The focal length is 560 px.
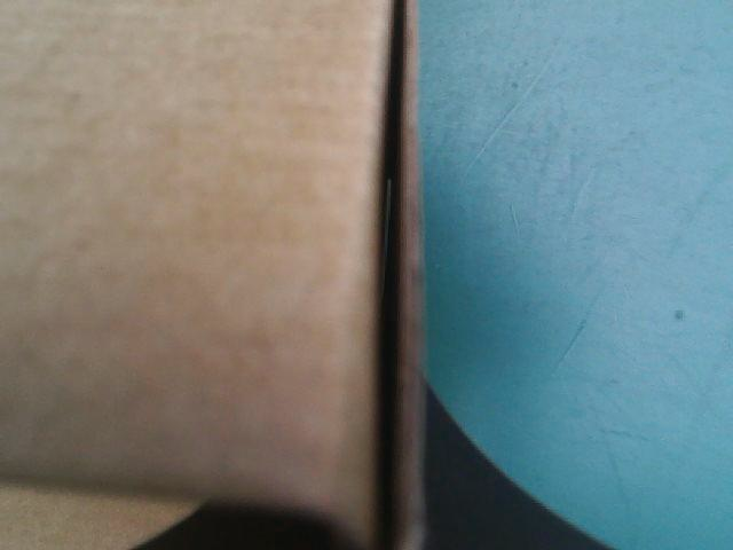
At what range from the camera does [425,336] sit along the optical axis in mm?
249

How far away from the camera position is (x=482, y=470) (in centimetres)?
7.8

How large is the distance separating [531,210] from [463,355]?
2.71 inches

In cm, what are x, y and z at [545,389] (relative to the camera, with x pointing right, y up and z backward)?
(7.6, -5.9, -23.9)

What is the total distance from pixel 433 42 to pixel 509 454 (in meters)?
0.179

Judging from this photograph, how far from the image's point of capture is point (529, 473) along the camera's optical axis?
24.2 centimetres

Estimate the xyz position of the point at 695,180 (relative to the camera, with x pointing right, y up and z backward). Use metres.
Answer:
(0.130, 0.027, -0.225)

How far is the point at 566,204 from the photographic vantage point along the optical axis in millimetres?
235

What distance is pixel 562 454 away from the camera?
23.8cm

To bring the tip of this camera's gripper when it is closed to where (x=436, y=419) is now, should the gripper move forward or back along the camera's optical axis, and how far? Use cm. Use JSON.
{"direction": "back", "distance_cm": 3.0}

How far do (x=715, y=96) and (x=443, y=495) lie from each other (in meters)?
0.217

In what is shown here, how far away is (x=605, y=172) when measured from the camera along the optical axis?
9.12 inches

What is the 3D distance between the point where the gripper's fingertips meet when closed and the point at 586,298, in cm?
14.4

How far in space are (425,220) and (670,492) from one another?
0.148m

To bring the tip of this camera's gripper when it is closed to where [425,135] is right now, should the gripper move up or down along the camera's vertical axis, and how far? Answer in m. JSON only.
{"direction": "up", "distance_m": 0.081}

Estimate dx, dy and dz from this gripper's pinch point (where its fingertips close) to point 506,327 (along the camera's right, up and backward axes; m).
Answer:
(0.059, -0.001, -0.119)

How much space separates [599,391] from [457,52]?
154 mm

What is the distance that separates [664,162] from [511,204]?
6.1cm

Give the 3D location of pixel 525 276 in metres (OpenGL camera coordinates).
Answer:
(0.068, -0.012, -0.239)

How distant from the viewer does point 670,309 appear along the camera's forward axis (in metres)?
0.228

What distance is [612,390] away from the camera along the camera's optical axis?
0.233 m

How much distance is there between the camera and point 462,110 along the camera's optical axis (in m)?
0.243
